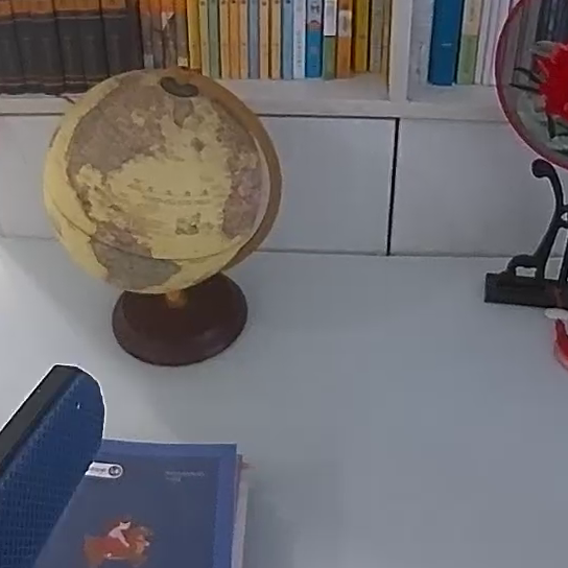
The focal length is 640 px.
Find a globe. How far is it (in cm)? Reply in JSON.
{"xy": [164, 185], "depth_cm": 44.3}
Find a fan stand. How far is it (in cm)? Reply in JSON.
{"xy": [524, 284], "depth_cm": 64.5}
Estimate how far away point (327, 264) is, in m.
0.696
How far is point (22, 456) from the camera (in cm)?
7.7
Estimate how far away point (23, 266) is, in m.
0.660
